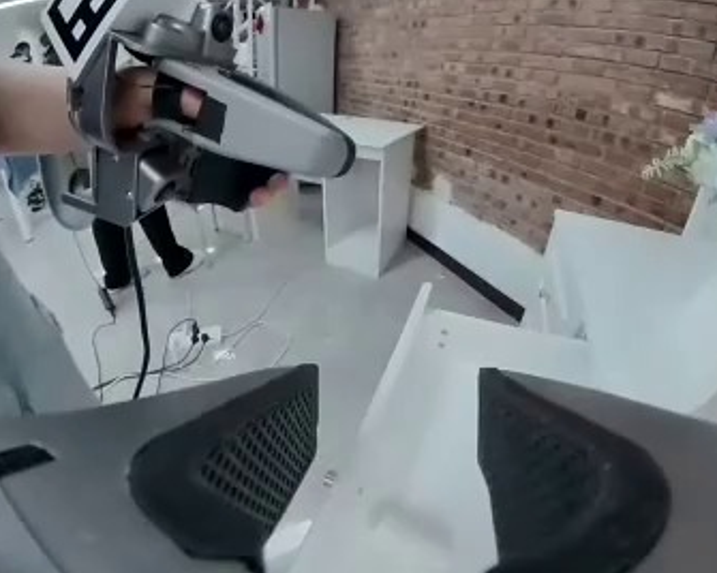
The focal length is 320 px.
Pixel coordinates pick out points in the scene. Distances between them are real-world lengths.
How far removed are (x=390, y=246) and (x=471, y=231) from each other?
47.9 centimetres

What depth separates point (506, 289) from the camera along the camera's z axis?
5.103ft

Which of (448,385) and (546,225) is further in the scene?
(546,225)

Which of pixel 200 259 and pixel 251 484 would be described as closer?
pixel 251 484

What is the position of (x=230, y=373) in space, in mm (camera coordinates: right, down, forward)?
(-500, 349, 1266)

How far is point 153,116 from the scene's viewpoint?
14.5 cm

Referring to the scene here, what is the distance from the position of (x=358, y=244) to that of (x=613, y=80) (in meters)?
1.466

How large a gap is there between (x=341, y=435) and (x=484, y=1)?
188.6 cm

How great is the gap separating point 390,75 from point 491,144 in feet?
3.152

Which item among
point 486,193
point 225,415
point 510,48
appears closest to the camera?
point 225,415

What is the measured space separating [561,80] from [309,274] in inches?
60.27

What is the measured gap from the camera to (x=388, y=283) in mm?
1766

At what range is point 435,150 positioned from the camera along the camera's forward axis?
169.2 cm

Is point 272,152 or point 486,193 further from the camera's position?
point 486,193

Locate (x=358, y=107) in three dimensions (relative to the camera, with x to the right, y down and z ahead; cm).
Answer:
(-2.1, -139.6, 228.6)

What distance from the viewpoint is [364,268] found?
1.818m

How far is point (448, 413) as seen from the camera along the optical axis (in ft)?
1.493

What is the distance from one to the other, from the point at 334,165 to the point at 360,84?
248.9 cm

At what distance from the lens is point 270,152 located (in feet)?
0.479

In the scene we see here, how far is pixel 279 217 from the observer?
2.243 metres

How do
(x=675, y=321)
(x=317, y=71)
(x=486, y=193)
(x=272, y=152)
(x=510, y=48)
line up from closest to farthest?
(x=272, y=152)
(x=675, y=321)
(x=510, y=48)
(x=486, y=193)
(x=317, y=71)

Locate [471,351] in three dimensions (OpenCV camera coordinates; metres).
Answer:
(0.184, 0.113, 0.523)

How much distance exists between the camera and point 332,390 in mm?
1238
